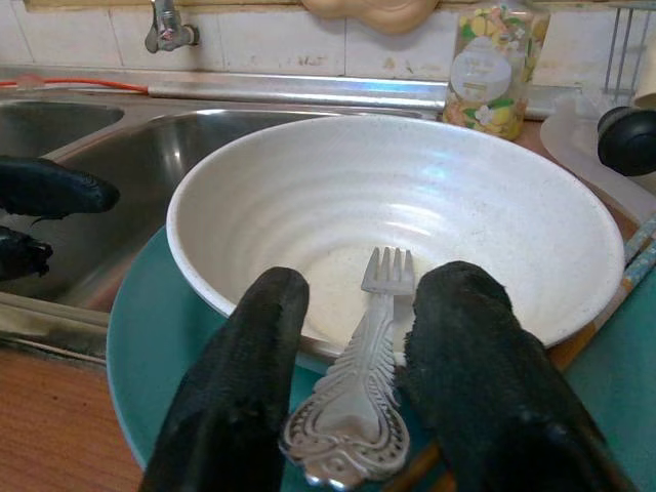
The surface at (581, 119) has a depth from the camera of 39.9 cm.
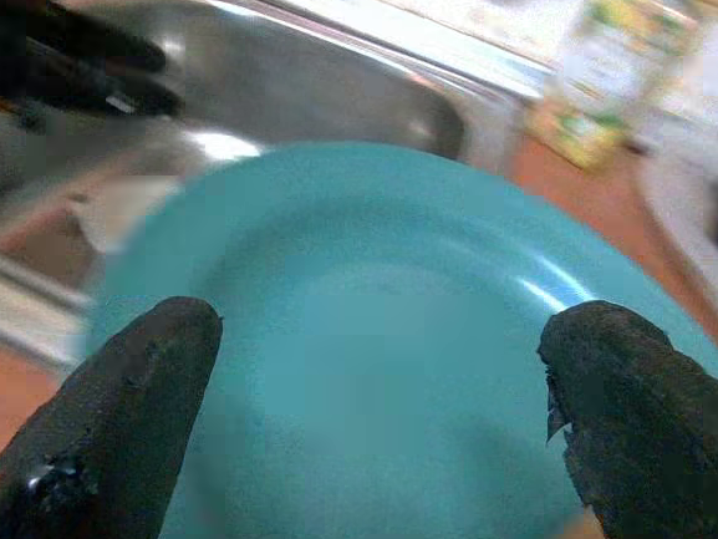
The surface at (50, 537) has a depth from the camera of 5.4 cm.
